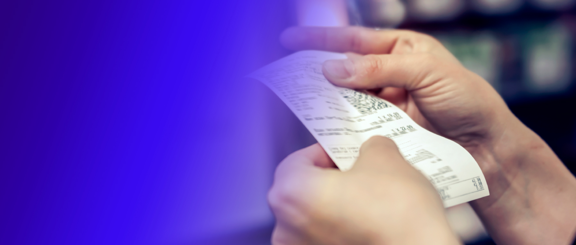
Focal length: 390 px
**Question:** Please tell me how long the receipt near (367, 121) is. Answer in centimetres.
**Answer:** It measures roughly 13.9 cm.

**Question:** How long would a straight line from the qr code near (363, 101) to the receipt near (367, 121) be, in centimetres?
**Answer:** 2.4 cm

